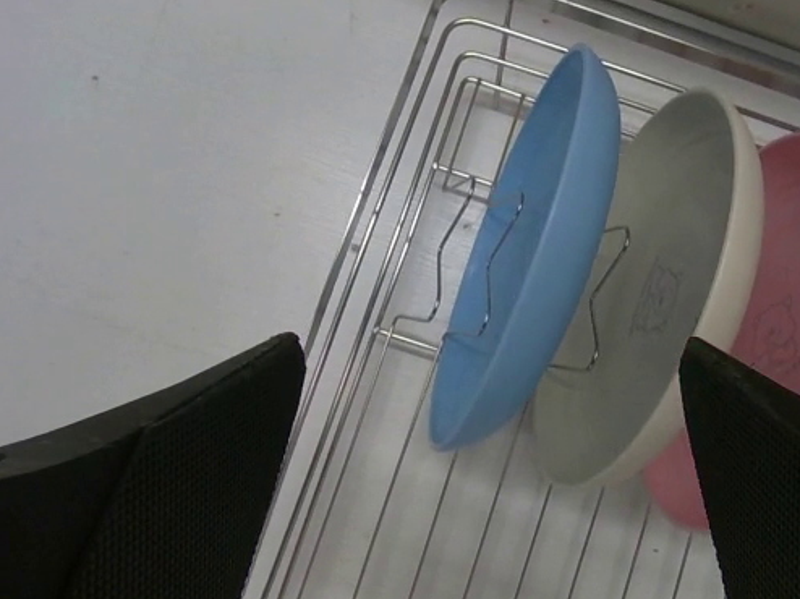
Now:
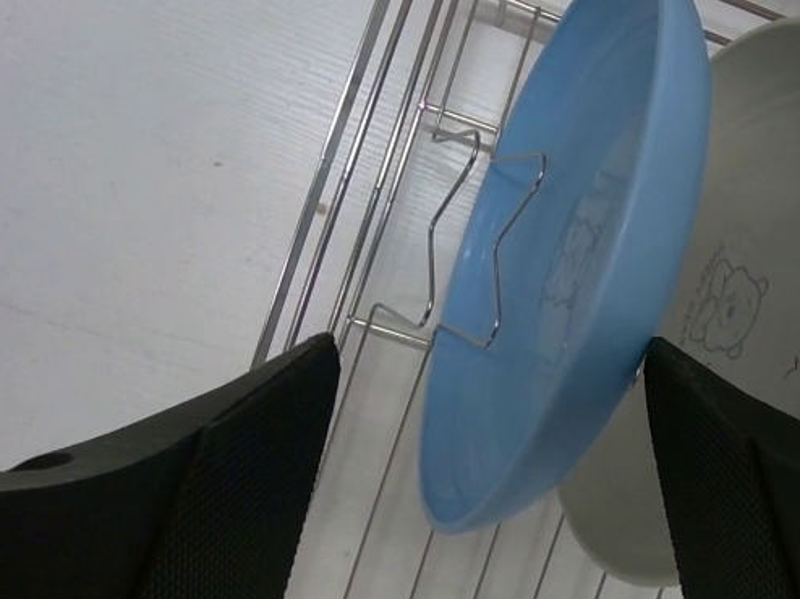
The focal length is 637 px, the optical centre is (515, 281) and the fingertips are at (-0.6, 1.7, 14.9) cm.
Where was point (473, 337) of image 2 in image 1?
[470, 332]
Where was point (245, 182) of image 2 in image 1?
[297, 228]
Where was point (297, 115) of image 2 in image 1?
[338, 177]
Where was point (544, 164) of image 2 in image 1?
[521, 202]
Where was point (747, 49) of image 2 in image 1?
[663, 116]
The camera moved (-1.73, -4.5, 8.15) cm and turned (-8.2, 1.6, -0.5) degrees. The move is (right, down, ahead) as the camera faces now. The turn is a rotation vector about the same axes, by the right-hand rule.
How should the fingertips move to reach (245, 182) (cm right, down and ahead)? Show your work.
Same point in image 1: (297, 228)
Lens distortion: small
With the camera's turn undone = (297, 228) rotated by (8.2, -1.6, 0.5) degrees = (273, 131)
Disparity in y = 131 - 182 = -51 px
Pixels from centre = 131 - 281 = -150 px
Depth = (focal length * move down - pixels from centre * move ahead) / disparity = (637 * (-4.5) - (-150) * 8.15) / (-51) = (-2866.5 - (-1222.5)) / (-51) = -1644 / (-51) = 32.2 cm
Right of the camera: about -13.8 cm
Down from the camera: about -5.1 cm
Offset = (right, down, depth) - fingertips = (-13.8, -5.1, 32.2) - (-0.6, 1.7, 14.9) = (-13.2, -6.8, 17.3) cm
Between the fingers? no
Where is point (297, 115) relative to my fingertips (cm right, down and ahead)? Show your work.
Same point in image 1: (338, 177)
Lens distortion: small
With the camera's turn undone = (338, 177) rotated by (8.2, -1.6, 0.5) degrees = (313, 77)
Disparity in y = 77 - 115 = -38 px
Pixels from centre = 77 - 281 = -204 px
Depth = (focal length * move down - pixels from centre * move ahead) / disparity = (637 * (-4.5) - (-204) * 8.15) / (-38) = (-2866.5 - (-1662.6)) / (-38) = -1203.9 / (-38) = 31.7 cm
Right of the camera: about -11.0 cm
Down from the camera: about -8.4 cm
Offset = (right, down, depth) - fingertips = (-11.0, -8.4, 31.7) - (-0.6, 1.7, 14.9) = (-10.4, -10.1, 16.8) cm
Between the fingers? no
